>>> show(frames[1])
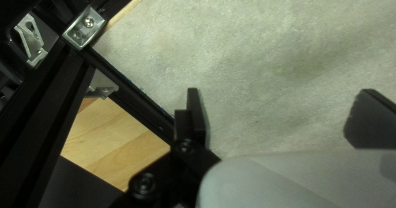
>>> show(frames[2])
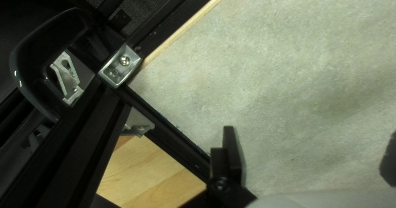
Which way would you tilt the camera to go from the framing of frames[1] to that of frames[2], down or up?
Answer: up
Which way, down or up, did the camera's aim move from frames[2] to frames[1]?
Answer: down
